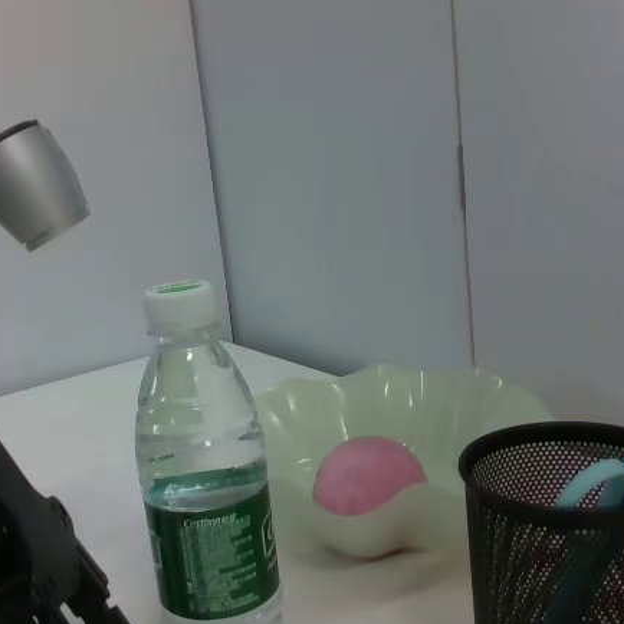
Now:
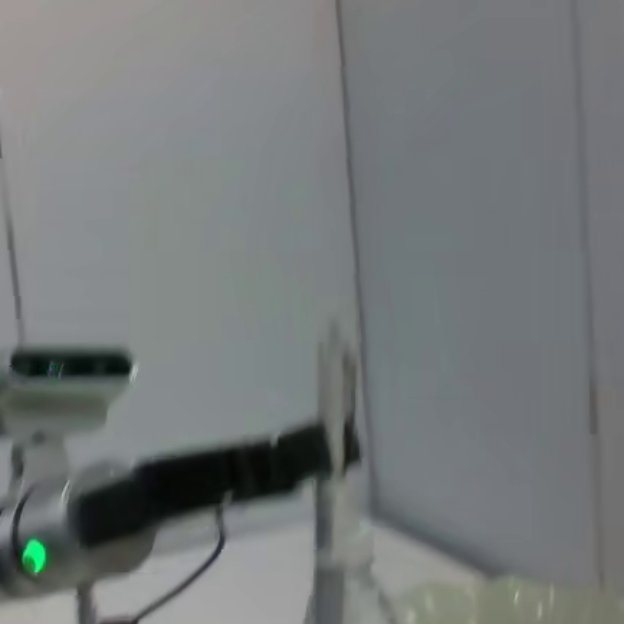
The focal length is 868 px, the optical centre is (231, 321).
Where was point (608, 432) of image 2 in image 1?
[480, 199]
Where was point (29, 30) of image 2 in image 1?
out of view
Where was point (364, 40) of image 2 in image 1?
out of view
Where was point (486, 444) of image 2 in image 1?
[349, 240]
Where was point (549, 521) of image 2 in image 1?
[417, 311]
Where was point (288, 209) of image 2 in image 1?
out of view
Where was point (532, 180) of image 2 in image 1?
out of view
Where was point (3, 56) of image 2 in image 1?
out of view
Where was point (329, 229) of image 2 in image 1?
[169, 14]
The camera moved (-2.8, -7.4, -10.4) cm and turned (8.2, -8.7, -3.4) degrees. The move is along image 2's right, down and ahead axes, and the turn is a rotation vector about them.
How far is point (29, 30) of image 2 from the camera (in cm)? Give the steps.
Same point in image 1: out of view, so can't triangulate
Depth by eye ≈ 90.5 cm
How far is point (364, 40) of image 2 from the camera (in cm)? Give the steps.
Same point in image 1: out of view, so can't triangulate
Depth by eye ≈ 98.4 cm
